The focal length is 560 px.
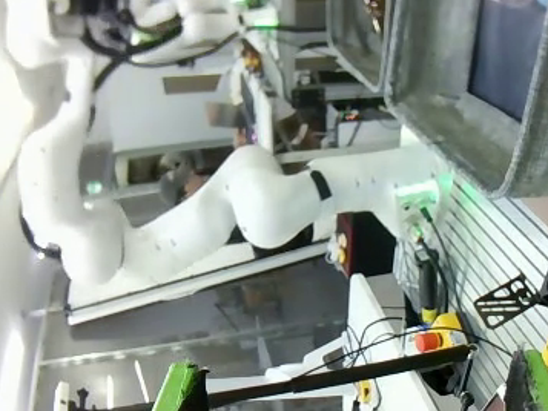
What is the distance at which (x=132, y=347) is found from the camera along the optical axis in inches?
147.79

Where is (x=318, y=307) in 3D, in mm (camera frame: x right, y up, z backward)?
(328, -765, -4139)

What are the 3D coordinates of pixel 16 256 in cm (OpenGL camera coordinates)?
(-178.5, -32.7, -357.2)

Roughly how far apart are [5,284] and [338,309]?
2.390m

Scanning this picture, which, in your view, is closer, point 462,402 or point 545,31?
point 545,31

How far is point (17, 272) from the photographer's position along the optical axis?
11.656 ft

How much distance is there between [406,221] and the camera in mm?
1062

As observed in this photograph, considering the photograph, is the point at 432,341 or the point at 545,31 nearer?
the point at 545,31

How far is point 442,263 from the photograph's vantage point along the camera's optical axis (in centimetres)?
107.2

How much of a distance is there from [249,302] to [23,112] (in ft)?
7.546

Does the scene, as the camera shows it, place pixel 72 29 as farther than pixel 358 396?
No

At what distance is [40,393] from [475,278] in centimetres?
324.8

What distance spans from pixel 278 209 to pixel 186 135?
433.8cm

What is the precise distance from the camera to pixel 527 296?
2.343 ft

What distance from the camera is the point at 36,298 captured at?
12.249ft

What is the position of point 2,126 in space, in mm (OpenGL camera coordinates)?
(-1933, 573, -3632)

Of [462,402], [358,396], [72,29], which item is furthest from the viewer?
[358,396]

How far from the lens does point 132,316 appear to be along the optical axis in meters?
3.965

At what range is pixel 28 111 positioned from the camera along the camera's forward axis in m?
4.103

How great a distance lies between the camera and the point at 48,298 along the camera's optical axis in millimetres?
3915

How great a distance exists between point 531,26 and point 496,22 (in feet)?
0.213

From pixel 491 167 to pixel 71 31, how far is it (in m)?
0.645

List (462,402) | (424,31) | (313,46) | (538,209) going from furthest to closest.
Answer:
(313,46) → (462,402) → (424,31) → (538,209)
